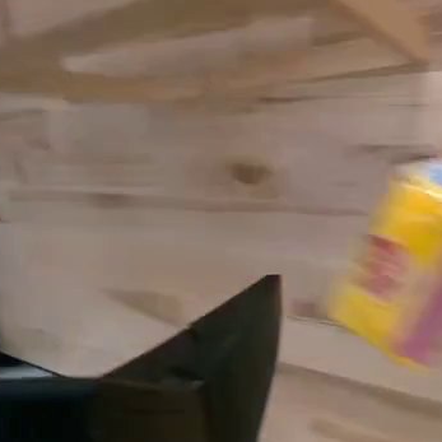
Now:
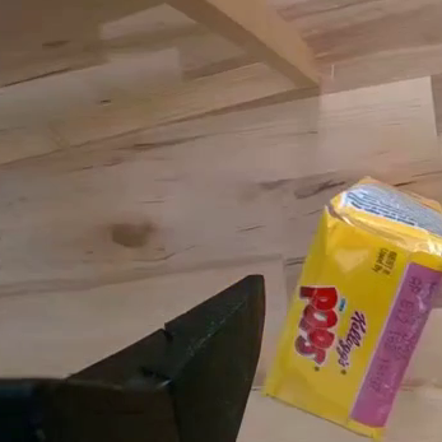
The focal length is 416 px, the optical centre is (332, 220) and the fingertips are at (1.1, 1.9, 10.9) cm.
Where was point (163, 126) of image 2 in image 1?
[288, 85]
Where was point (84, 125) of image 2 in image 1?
[227, 77]
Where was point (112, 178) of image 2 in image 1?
[242, 125]
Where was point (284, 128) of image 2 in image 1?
[391, 99]
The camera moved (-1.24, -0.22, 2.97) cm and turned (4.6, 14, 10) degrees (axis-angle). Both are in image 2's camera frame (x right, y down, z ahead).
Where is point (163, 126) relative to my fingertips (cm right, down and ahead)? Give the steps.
Same point in image 1: (288, 85)
Lens distortion: small
With the camera's turn undone = (288, 85) rotated by (-4.6, -14, -10) degrees = (161, 133)
Shift in y = 133 - 126 = 7 px, too small to triangulate
Estimated depth ~ 25.8 cm
Right of the camera = (x - centre x) * depth / focal length = (163 - 332) * 25.8 / 416 = -10.5 cm
Down from the camera = (y - centre y) * depth / focal length = (126 - 220) * 25.8 / 416 = -5.8 cm
From the fingertips = (right, down, depth) - fingertips = (-10.5, -5.8, 25.8) - (1.1, 1.9, 10.9) = (-11.6, -7.7, 14.9) cm
Between the fingers? no
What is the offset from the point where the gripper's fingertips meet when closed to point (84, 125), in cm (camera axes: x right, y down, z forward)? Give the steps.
Same point in image 1: (227, 77)
Lens distortion: small
With the camera's turn undone = (227, 77) rotated by (-4.6, -14, -10) degrees = (90, 132)
Shift in y = 132 - 125 = 7 px, too small to triangulate
Estimated depth ~ 26.8 cm
Right of the camera ~ -16.2 cm
Down from the camera ~ -6.2 cm
From the fingertips = (right, down, depth) - fingertips = (-16.2, -6.2, 26.8) - (1.1, 1.9, 10.9) = (-17.3, -8.1, 15.9) cm
Between the fingers? no
